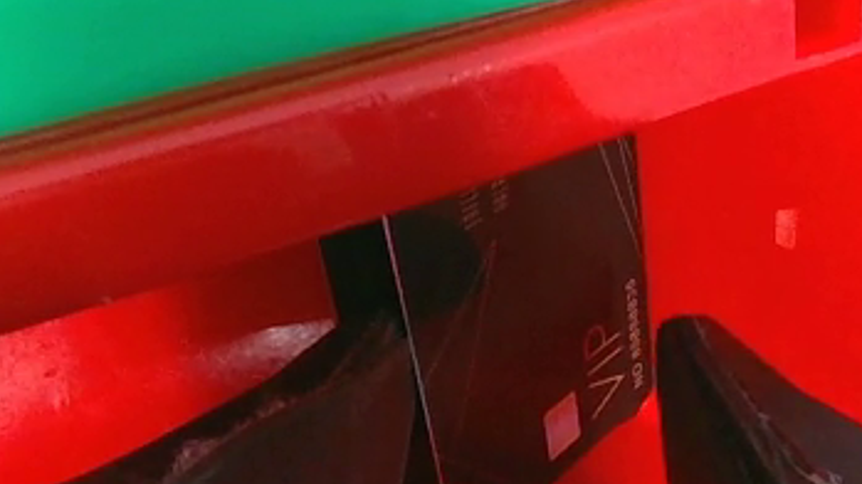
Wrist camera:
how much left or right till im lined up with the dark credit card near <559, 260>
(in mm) right: 4 mm
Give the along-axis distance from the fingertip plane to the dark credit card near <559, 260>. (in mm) 12 mm
